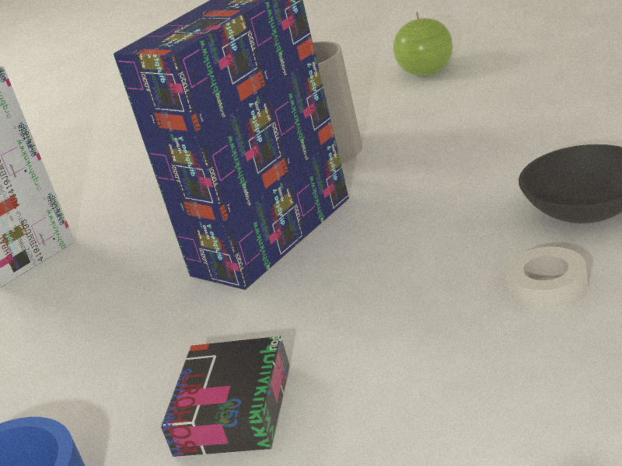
distance from camera to the spot at pixel (83, 56): 149.6 centimetres
distance from camera to the bowl near (576, 183): 80.3 centimetres
distance from camera to the box near (235, 133): 75.0 centimetres
distance from camera to the spot at pixel (43, 190): 90.0 centimetres
distance from camera to the spot at pixel (488, 387): 61.8 centimetres
